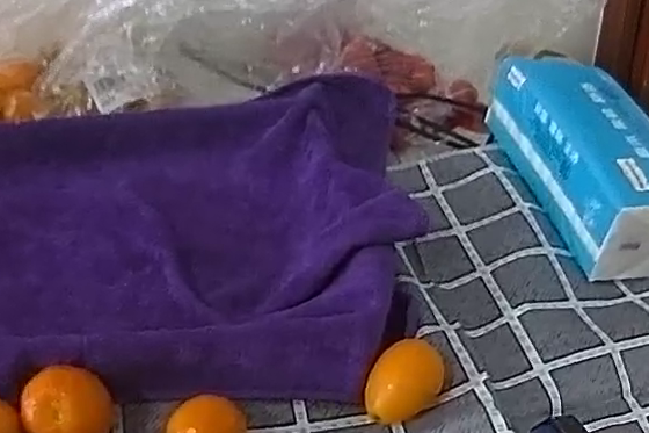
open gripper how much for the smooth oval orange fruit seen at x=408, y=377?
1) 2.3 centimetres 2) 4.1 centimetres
2
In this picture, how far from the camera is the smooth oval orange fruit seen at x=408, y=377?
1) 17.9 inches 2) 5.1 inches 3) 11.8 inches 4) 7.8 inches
3
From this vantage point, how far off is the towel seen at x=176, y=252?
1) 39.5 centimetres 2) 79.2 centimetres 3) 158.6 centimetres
1
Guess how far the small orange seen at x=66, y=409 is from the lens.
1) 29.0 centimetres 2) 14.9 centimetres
1
